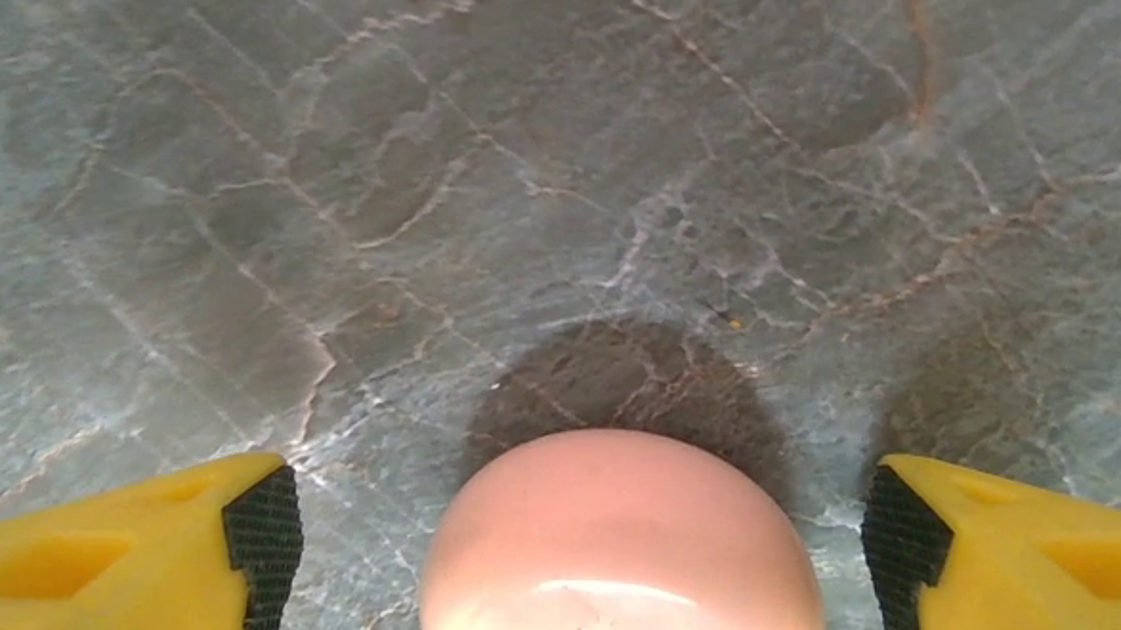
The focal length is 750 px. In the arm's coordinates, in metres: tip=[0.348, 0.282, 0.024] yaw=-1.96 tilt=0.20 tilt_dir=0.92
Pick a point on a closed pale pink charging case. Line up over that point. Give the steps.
Closed pale pink charging case: pixel (619, 558)
Going straight down, the gripper lands at: (581, 488)
Error right in the picture ≈ 0.006 m
Error up in the picture ≈ 0.001 m
Picture right, in the arm's axes = (cos(yaw), sin(yaw)) = (cos(-1.96), sin(-1.96)) = (-0.379, -0.925)
Picture up, in the arm's axes = (-sin(yaw), cos(yaw)) = (0.925, -0.379)
Move = error right × picture right + error up × picture up = 0.006 × (-0.379, -0.925) + 0.001 × (0.925, -0.379) = (-0.001, -0.006) m
Goal = tip + move = (0.348, 0.282) + (-0.001, -0.006) = (0.347, 0.276) m
Distance to move = √((-0.001)² + (-0.006)²) = 0.006 m
Lined up to begin with (within 0.02 m)? 0.006 < 0.02, so yes
